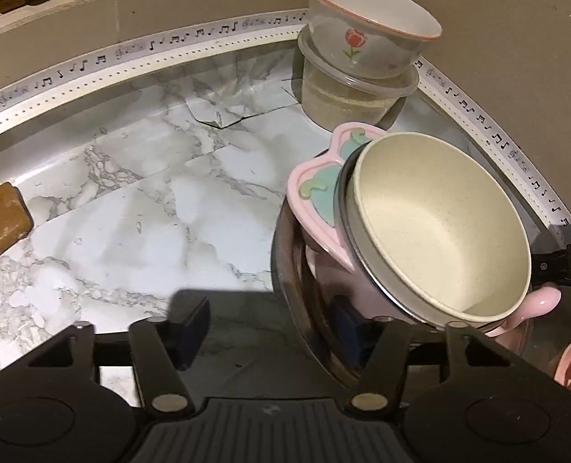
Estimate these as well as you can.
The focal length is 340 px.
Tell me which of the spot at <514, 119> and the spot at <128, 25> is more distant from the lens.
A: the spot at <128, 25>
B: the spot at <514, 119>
B

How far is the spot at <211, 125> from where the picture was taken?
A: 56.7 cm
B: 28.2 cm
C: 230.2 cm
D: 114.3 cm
B

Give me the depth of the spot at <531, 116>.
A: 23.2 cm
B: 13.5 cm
A

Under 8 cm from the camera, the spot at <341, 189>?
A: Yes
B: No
B

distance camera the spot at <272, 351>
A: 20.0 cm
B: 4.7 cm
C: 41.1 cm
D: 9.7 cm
A

